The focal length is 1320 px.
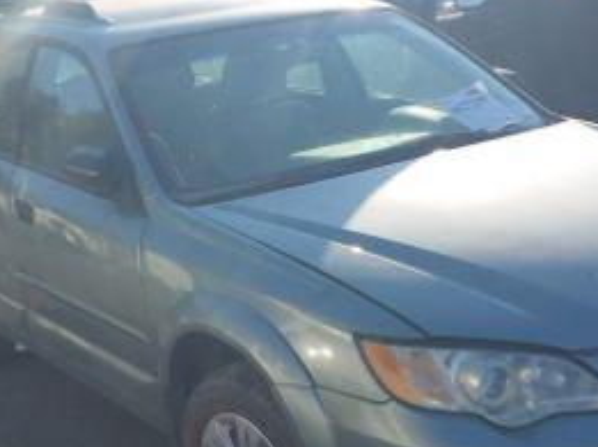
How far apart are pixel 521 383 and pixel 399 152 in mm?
1466

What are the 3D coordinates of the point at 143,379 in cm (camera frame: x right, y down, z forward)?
(-55, 54, 457)

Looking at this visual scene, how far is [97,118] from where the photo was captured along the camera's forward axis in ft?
15.8

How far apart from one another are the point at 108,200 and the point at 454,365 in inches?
67.2

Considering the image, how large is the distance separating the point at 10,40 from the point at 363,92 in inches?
67.9

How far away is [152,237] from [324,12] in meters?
1.41

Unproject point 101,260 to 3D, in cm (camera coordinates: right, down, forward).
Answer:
(-70, 13, 468)

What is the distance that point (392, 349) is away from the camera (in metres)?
3.43

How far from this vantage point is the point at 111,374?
4.81 metres

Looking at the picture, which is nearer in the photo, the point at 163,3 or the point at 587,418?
the point at 587,418

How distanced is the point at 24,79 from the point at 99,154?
1.21 metres

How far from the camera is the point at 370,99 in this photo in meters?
5.01

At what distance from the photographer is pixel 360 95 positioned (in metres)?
5.03

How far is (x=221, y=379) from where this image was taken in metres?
3.95

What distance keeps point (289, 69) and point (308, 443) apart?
1.83 meters

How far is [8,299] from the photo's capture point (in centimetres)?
563

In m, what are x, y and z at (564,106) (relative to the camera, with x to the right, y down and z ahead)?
(1.98, -0.86, 10.04)

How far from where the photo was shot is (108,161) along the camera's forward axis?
4538 millimetres

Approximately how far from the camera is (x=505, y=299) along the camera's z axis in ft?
11.4
